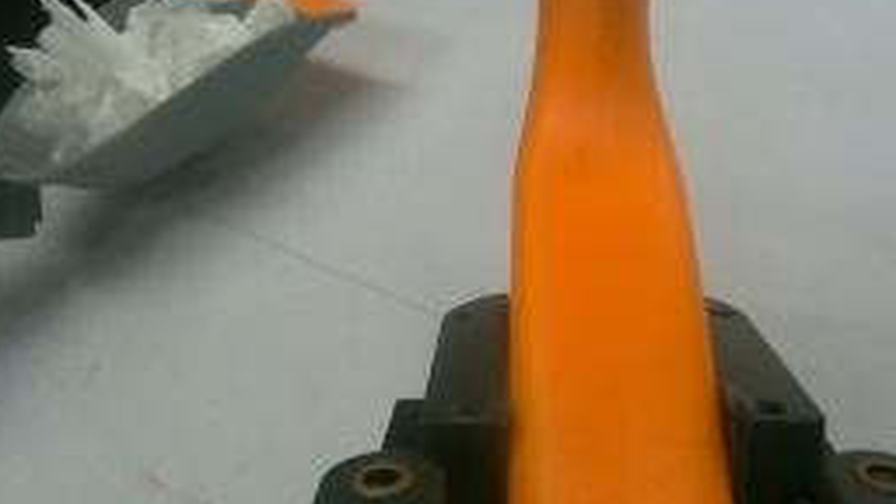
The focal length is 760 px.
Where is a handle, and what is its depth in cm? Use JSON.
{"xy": [610, 330], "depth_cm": 8.6}
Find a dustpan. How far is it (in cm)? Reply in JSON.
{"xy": [155, 89], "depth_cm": 31.6}
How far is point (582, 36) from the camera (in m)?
0.11
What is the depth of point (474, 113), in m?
0.30
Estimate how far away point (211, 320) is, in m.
0.29
